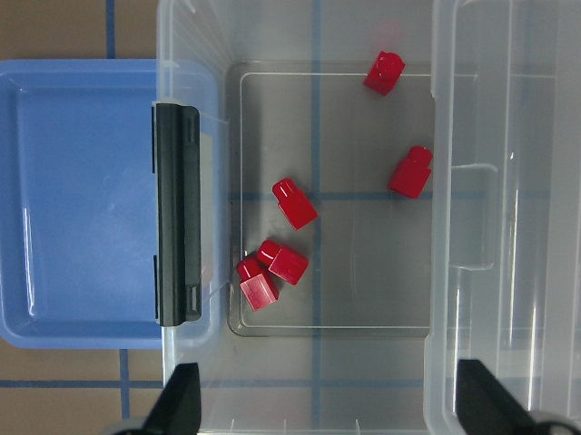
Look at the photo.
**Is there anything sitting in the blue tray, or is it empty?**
The part of the blue tray in view is empty.

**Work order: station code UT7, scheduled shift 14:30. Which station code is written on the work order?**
The station code is UT7.

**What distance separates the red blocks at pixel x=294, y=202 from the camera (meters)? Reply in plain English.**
0.466 metres.

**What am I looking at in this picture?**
Looking down from above, five small red block-like pieces lie scattered in a clear plastic bin, with a blue tray to its left and dark gripper tips at the bottom edge.

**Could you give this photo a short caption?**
Red pieces in a clear bin

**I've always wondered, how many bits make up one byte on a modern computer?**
Eight bits

